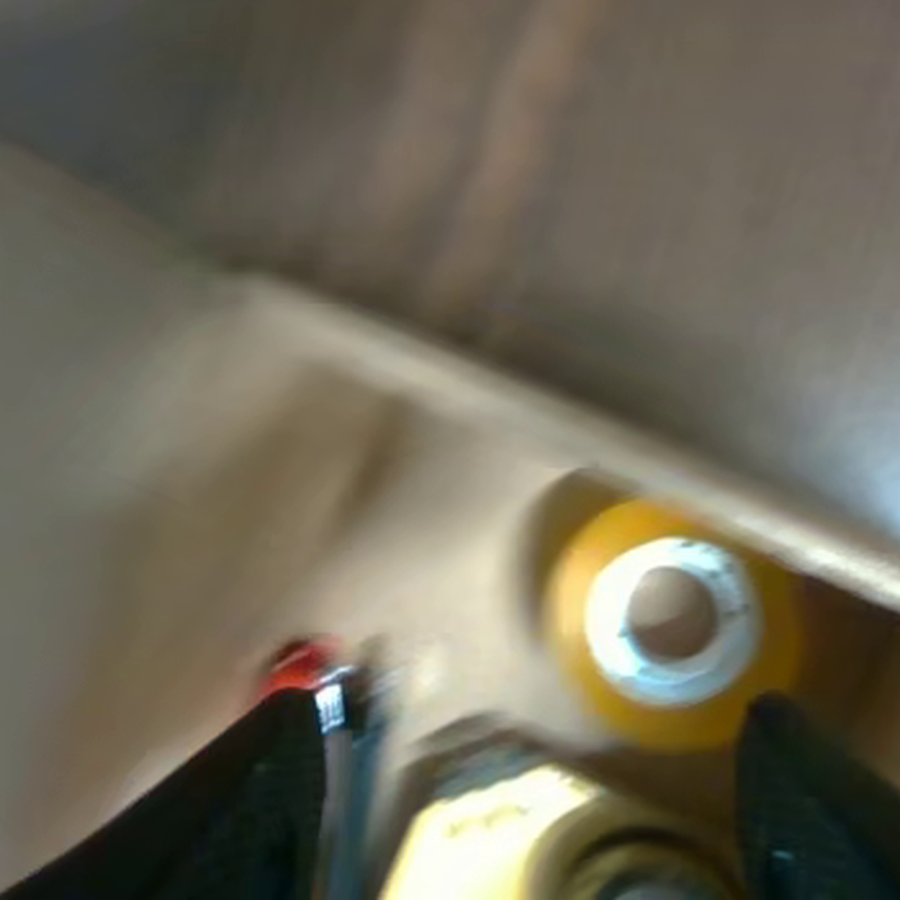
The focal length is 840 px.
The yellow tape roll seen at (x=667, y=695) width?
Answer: About 6.0 centimeters.
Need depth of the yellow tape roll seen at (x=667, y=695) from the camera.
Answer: About 19.5 centimeters.
